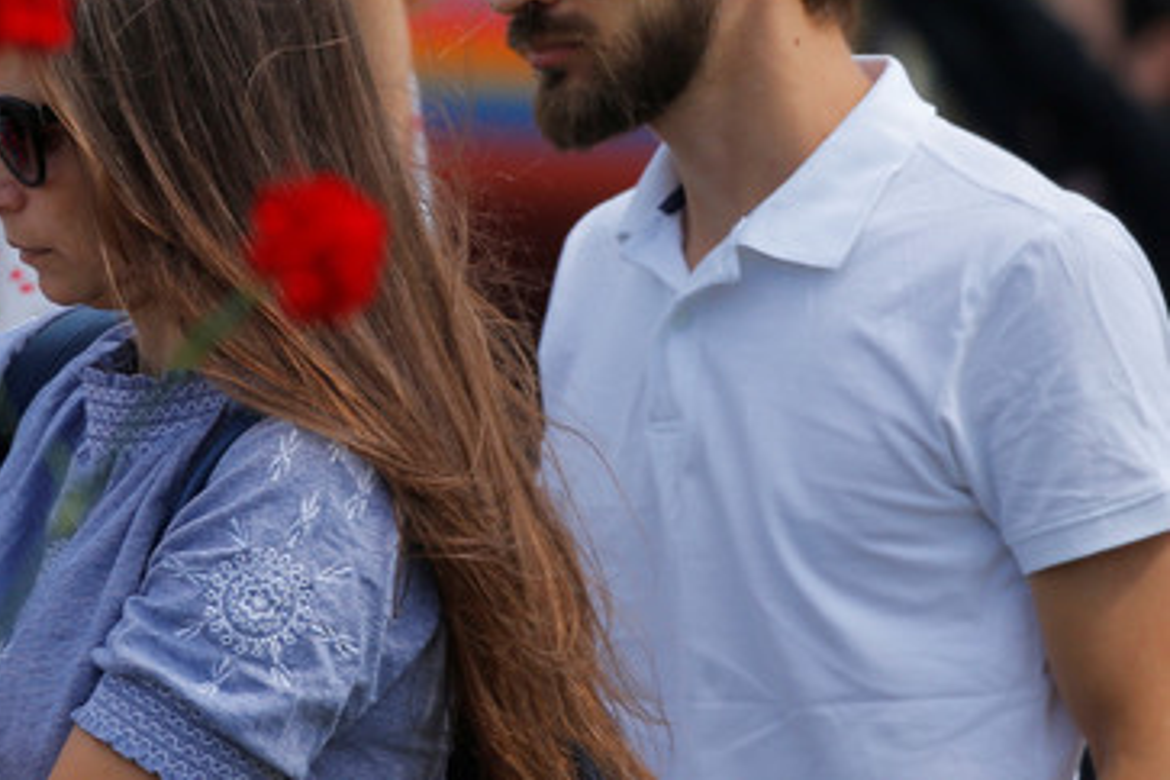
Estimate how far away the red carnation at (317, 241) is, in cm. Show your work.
Opposite edges: (316, 173), (316, 326)
Real size: about 7.7 cm
Size in the image = 326 - 173 = 153 px
Focal length: about 14340 px
Depth = focal length * real size / size in the image = 14340 * 7.7 / 153 = 721.7 cm
